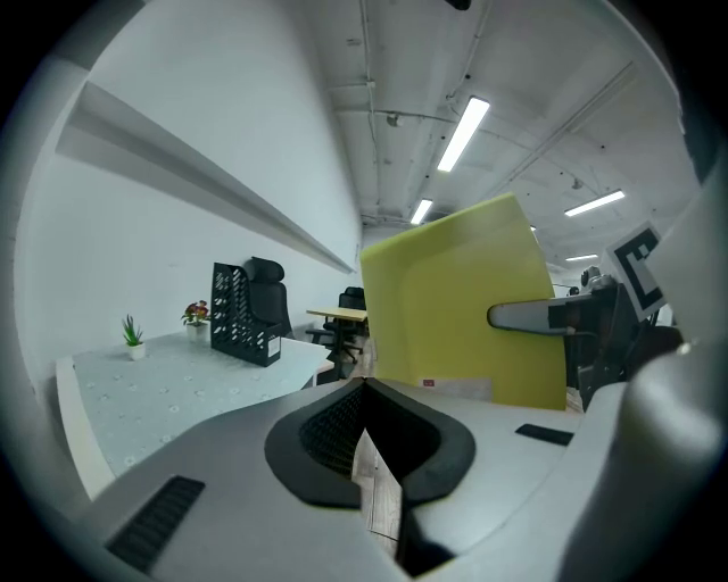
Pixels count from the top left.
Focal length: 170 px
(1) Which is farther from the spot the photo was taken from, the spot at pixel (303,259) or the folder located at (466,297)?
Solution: The spot at pixel (303,259).
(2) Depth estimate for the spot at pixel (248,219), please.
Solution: Around 3.1 ft.
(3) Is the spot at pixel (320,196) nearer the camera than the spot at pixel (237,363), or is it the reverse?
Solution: The spot at pixel (237,363).
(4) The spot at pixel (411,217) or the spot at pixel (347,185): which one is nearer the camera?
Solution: The spot at pixel (347,185).
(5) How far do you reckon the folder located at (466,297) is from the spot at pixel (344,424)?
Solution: Around 0.5 ft.
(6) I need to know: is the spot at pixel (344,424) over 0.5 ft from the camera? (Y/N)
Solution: N.
